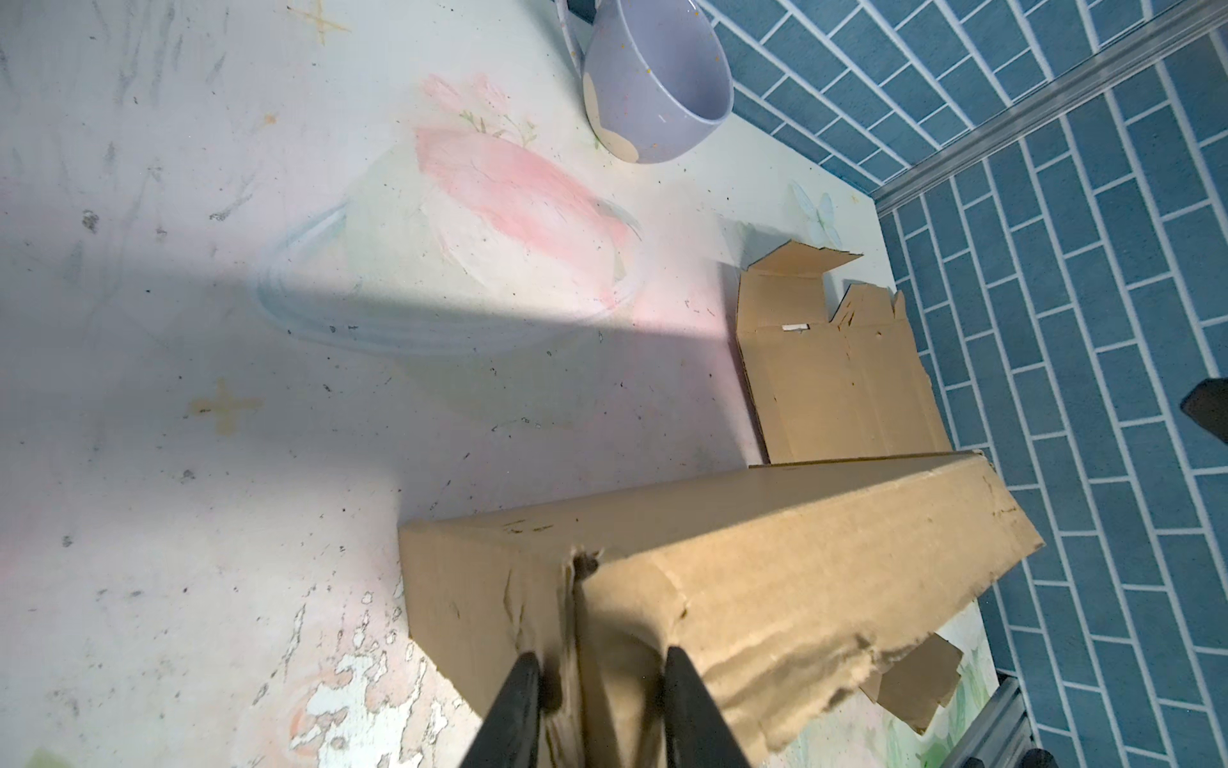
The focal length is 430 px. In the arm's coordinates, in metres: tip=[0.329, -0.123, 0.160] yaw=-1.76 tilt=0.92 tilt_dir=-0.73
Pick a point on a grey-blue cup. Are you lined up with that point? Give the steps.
Grey-blue cup: at (680, 110)
Spot straight below the gripper: (593, 669)
Error right in the image ≈ 0.124 m
Error up in the image ≈ 0.304 m
Image right, in the arm's axes = (cos(yaw), sin(yaw)) = (cos(-1.76), sin(-1.76)) = (-0.188, -0.982)
Image up, in the arm's axes = (-sin(yaw), cos(yaw)) = (0.982, -0.188)
Move = error right × image right + error up × image up = 0.124 × (-0.188, -0.982) + 0.304 × (0.982, -0.188) = (0.275, -0.179) m
New position = tip + move = (0.329, -0.123) + (0.275, -0.179) = (0.604, -0.302) m
Length of the move = √(0.275² + (-0.179)²) = 0.328 m
Lined up (within 0.02 m)? 0.328 ≥ 0.02, so no
